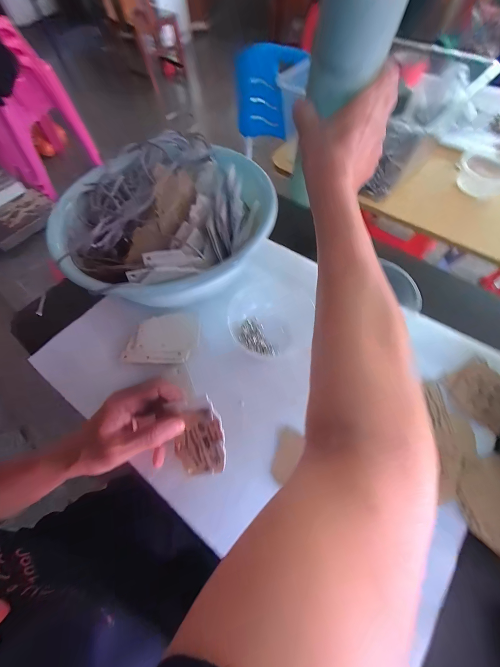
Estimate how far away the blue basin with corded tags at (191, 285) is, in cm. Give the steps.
Opposite edges: (47, 247), (278, 203)
Real size: about 33.9 cm
Size in pixels = sqrt((278 - 47)^2 + (247 - 203)^2) = 235 px
Focal length: about 260 px
Distance from the camera = focal length * real size / size in pixels = 260 * 33.9 / 235 = 37.5 cm
